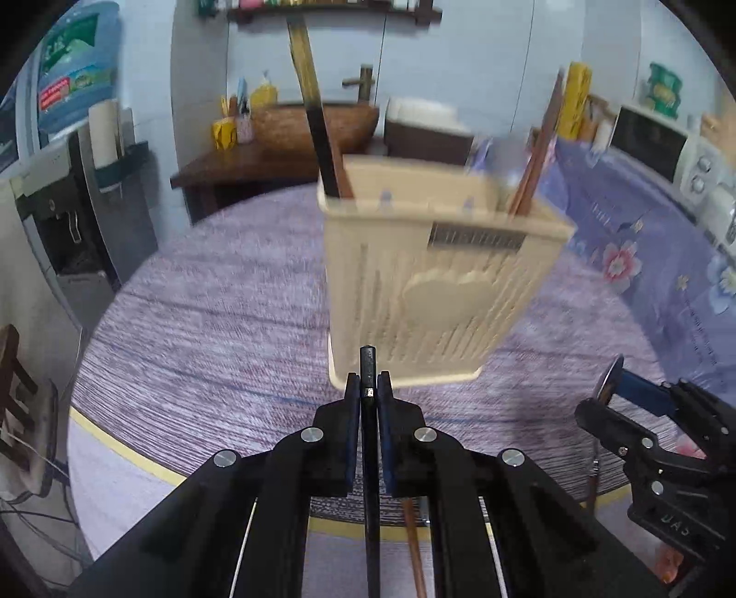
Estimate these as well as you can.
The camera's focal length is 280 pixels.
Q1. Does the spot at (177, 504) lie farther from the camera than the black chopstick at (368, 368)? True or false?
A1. false

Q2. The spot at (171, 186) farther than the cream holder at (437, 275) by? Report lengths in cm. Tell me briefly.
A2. About 44.9 cm further away.

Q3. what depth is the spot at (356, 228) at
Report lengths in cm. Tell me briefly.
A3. Maybe 11.4 cm.

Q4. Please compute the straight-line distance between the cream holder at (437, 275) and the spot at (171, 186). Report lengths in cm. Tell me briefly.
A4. About 80.5 cm.

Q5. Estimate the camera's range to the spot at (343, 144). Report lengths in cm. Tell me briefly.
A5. 65.0 cm.

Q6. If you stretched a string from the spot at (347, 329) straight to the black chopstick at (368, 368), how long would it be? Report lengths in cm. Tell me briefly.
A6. Close to 4.7 cm.

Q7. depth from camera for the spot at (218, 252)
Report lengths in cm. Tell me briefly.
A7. It's about 32.8 cm away.

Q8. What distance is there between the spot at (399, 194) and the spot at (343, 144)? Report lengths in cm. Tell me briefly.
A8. Estimated: 60.2 cm.

